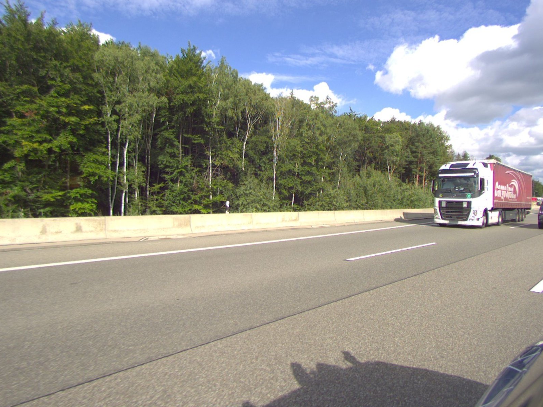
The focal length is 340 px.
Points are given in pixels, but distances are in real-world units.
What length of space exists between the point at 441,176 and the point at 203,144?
2725cm

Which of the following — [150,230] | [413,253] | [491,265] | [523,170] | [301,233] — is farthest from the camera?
[523,170]

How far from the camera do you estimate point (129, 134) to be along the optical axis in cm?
3072

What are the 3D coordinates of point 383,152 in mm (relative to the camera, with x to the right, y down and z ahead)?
(25483, -11303, 79033)

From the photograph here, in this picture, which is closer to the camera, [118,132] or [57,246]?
[57,246]

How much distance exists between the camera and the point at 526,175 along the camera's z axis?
28.6m

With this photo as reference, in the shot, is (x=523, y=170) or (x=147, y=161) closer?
(x=523, y=170)

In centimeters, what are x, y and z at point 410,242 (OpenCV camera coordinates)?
(488, 134, 1233)

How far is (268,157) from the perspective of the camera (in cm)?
5248

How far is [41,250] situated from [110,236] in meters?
2.58

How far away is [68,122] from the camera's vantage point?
28.3m

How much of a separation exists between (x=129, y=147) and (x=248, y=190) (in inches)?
552

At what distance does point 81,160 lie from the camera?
94.2 ft

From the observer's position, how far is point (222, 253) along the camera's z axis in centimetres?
935

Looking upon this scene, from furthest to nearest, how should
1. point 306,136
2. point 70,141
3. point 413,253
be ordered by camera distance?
point 306,136, point 70,141, point 413,253

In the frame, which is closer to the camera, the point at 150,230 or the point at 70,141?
the point at 150,230

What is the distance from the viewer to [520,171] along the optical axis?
88.2 ft

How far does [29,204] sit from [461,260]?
31.2 meters

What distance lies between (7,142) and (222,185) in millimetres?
20945

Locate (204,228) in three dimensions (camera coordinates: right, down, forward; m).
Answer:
(-2.90, 1.06, 14.48)

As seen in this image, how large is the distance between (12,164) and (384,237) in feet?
106

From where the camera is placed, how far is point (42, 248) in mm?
9537

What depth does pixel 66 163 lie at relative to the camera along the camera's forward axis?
30.6 m
